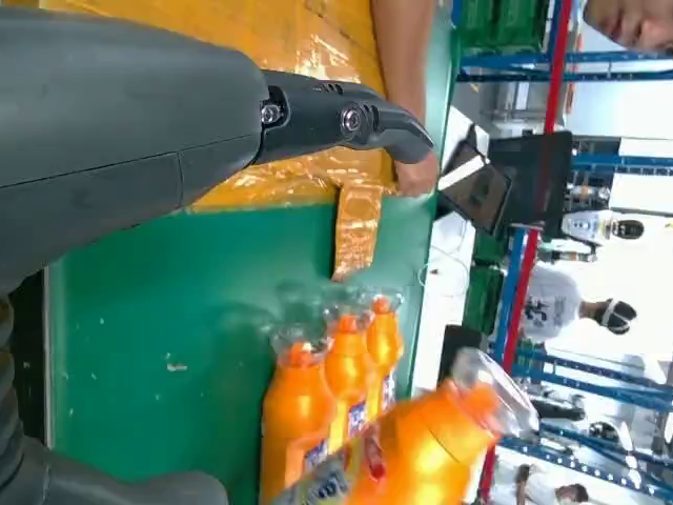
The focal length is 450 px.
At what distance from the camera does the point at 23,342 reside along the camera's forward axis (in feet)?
0.78

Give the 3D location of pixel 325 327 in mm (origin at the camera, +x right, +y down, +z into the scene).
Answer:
(-15, 95, 567)

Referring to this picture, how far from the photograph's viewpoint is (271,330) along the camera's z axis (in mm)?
458

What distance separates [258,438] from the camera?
18.24 inches

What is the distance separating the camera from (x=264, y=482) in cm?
46.2

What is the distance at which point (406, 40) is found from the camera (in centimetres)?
58.5

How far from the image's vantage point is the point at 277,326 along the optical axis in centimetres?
46.5

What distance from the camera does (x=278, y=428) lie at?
0.44 metres

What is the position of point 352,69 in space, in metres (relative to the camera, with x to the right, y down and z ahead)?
(0.019, -0.217, 0.537)

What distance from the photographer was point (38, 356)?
9.56 inches

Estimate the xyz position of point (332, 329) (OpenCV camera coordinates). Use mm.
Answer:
(-5, 95, 552)

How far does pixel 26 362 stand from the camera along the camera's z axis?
0.24 m
